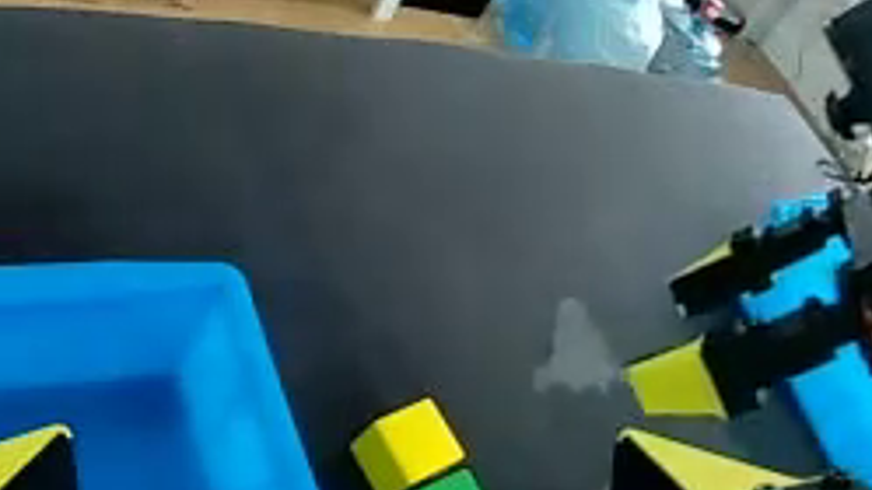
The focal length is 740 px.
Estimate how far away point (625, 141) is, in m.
0.566
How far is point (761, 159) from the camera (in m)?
0.673
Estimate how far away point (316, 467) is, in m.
0.291
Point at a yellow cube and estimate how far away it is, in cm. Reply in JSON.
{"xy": [404, 446], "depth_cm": 28.0}
